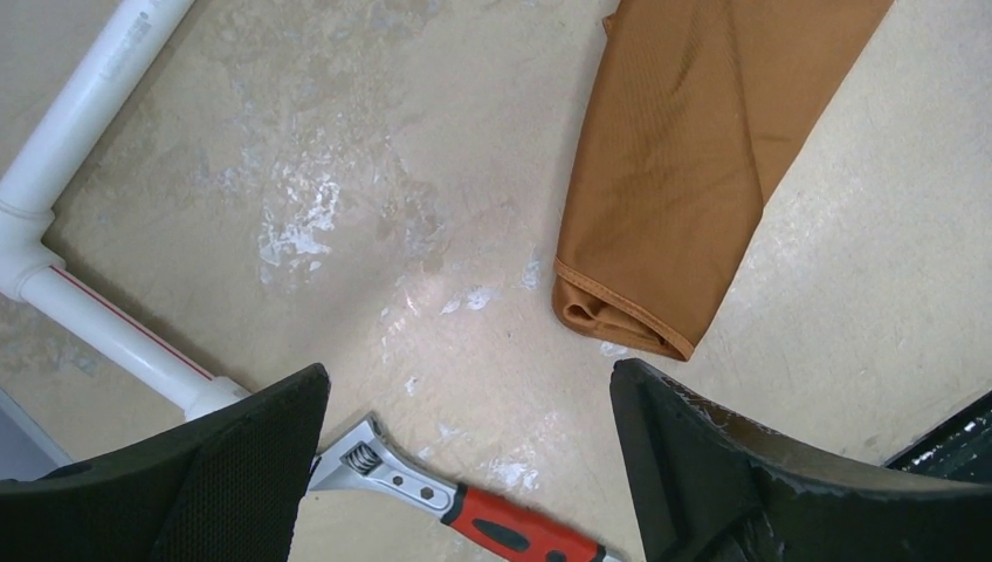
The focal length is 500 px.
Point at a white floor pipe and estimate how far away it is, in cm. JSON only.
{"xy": [35, 281], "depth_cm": 29.2}
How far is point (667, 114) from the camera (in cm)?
28.1
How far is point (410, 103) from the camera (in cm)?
30.3
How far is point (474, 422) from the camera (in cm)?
33.3
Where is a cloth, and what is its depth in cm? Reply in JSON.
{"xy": [721, 75], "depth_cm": 27.5}
